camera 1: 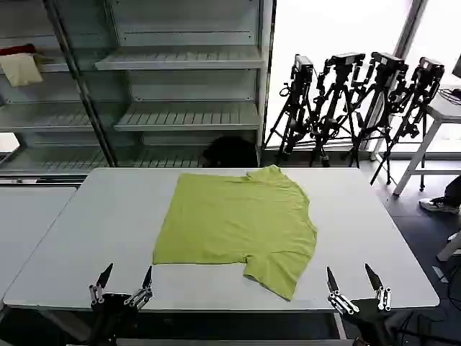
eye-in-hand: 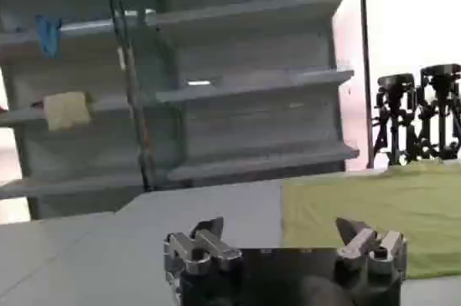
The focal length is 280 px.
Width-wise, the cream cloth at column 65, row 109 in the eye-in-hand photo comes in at 0.20 meters.
